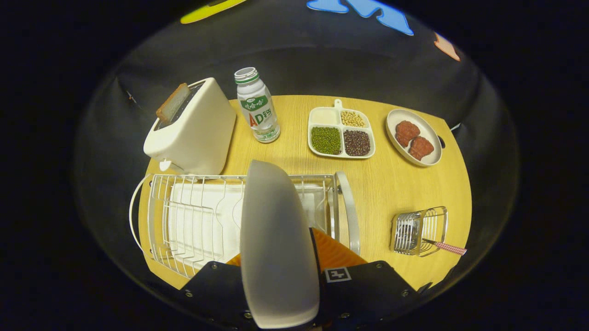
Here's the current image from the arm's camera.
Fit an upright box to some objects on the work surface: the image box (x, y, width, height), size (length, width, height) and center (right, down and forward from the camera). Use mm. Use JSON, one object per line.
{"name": "white divided tray", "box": [308, 99, 67, 60], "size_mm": [192, 162, 18], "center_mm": [115, -120, 350]}

